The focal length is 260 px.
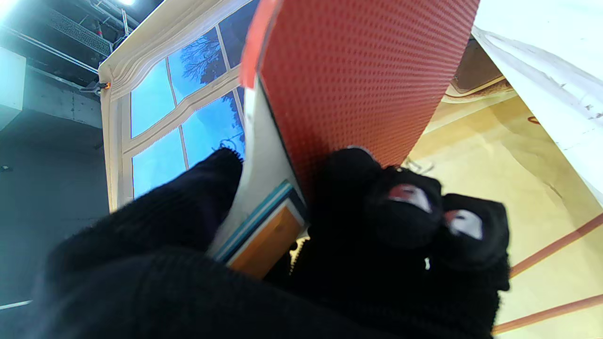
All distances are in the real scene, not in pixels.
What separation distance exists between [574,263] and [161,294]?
0.536 m

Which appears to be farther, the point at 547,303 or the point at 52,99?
the point at 52,99

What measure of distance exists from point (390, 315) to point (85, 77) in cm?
351.0

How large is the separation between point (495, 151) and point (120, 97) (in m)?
1.113

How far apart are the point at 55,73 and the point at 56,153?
76.4cm

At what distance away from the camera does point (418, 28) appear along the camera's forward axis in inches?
4.34

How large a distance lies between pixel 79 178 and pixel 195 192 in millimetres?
3218

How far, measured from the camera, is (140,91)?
873mm

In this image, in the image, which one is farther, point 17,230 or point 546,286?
point 17,230

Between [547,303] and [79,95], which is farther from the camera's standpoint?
[79,95]

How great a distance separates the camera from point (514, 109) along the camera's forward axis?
42.9 cm

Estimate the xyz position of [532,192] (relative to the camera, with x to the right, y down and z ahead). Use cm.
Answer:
(36.3, 3.2, 39.6)

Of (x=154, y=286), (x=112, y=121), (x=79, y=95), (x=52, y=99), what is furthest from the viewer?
(x=79, y=95)

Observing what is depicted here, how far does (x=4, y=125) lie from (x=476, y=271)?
277.0 cm

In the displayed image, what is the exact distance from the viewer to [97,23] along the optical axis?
2642 mm

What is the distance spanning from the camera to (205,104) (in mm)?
718

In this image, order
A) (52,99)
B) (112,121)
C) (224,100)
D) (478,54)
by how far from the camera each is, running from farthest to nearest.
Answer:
(52,99) → (112,121) → (224,100) → (478,54)

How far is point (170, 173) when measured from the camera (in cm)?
69.6

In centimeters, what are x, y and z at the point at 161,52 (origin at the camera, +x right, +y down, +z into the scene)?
(-48.0, -41.4, 88.8)

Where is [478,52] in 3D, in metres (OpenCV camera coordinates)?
(0.329, -0.221, 0.468)

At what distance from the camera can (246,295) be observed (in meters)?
0.052

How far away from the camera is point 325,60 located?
0.259 feet

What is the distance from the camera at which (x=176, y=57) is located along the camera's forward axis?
0.842 m
